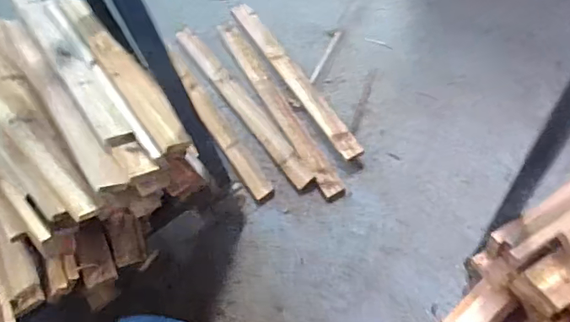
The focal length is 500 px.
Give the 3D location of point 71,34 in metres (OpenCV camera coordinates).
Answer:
(-0.413, -0.244, 0.972)

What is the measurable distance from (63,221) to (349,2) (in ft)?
3.364

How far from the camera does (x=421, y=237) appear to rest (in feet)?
3.754

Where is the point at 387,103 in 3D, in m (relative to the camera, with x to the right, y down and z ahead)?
(0.266, -0.149, 1.310)

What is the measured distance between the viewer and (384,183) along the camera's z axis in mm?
1203

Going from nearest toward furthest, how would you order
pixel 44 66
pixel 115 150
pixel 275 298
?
pixel 115 150 → pixel 44 66 → pixel 275 298

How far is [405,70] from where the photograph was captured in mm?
1357

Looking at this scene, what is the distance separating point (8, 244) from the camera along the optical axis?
2.821 ft

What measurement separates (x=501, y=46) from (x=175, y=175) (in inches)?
37.17

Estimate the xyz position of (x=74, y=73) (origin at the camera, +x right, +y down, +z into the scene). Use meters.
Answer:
(-0.385, -0.159, 0.921)

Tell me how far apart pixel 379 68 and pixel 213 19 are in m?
0.517

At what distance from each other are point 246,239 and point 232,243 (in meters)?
0.035

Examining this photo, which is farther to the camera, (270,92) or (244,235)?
(270,92)

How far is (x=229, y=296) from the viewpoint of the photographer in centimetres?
111.4

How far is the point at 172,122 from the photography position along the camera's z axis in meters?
0.865

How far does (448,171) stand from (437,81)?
26.3cm

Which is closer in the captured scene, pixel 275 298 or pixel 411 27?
pixel 275 298

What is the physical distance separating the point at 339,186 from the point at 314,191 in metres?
0.064

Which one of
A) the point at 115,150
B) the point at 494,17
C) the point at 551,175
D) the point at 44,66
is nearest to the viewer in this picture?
the point at 115,150

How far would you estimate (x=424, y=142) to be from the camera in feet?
4.073

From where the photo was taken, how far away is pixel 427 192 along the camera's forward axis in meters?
1.192

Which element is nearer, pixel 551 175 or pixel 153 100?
pixel 153 100

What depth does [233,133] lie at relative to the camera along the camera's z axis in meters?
1.322
